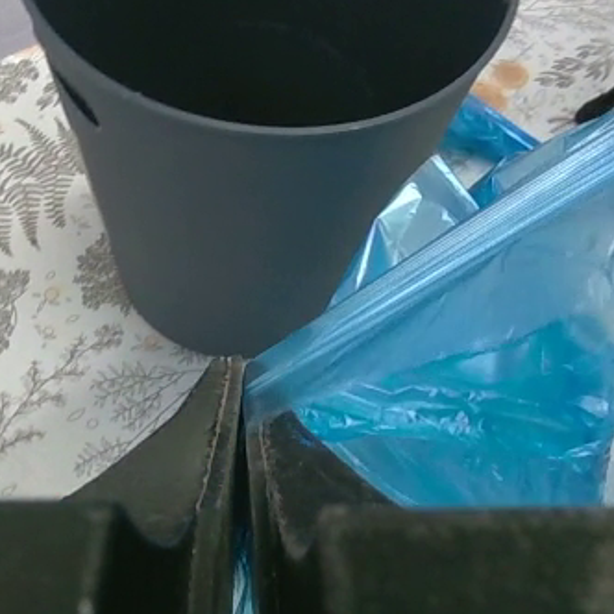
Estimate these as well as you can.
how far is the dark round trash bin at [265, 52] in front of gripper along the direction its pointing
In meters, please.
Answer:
The dark round trash bin at [265, 52] is 0.305 meters ahead.
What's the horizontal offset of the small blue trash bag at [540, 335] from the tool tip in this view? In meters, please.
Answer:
0.069 meters to the right to line up with the small blue trash bag at [540, 335].
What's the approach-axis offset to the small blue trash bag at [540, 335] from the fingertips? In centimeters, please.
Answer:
About 1.8 centimeters.
